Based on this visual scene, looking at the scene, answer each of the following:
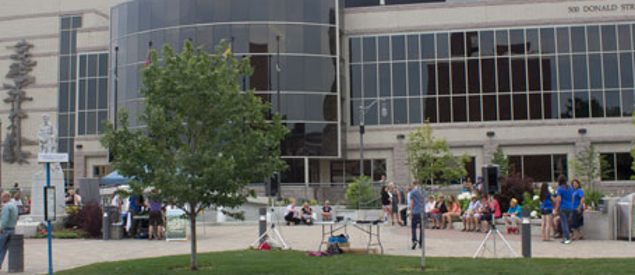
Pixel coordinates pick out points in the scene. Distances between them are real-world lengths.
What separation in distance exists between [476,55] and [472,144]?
6011 millimetres

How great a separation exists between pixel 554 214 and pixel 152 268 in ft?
36.3

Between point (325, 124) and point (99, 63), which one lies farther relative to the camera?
point (99, 63)

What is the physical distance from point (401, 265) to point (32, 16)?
173ft

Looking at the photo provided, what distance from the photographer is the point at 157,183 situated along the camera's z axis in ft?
44.4

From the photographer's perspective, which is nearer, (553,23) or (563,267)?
(563,267)

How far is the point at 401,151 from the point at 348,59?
7.50m

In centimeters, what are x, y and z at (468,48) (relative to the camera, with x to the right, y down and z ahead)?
(1013, -600, 4744)

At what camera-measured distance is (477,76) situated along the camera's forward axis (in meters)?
47.1

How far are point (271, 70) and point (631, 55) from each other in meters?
23.4

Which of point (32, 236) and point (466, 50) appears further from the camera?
point (466, 50)

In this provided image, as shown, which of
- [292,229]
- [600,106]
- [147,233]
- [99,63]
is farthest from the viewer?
[99,63]

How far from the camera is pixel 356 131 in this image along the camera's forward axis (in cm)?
4864

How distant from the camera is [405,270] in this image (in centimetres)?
1332

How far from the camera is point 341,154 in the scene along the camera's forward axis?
47264 millimetres

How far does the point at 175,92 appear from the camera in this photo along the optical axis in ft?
45.8

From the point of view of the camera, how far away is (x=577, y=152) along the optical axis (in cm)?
4520

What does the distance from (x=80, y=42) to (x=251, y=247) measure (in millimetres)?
42100

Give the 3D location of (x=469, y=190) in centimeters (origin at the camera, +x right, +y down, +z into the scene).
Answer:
(637, 222, 2959)

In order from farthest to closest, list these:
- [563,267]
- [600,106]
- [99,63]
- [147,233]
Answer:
[99,63] → [600,106] → [147,233] → [563,267]

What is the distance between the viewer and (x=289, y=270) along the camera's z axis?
1367cm

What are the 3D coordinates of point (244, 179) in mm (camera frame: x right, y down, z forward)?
(-1440, 831, 14127)

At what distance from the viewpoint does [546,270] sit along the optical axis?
1269 cm
